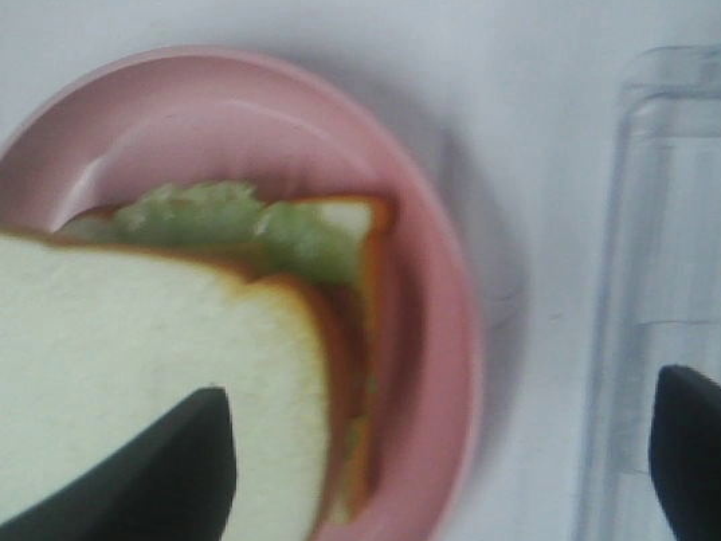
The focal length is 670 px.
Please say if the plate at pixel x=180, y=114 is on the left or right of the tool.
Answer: Left.
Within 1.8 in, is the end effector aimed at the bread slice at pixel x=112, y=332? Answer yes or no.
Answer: No.
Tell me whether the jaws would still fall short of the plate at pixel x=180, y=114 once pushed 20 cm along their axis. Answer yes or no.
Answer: No.
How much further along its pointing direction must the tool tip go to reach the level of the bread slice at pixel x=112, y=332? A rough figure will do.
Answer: 8 cm.
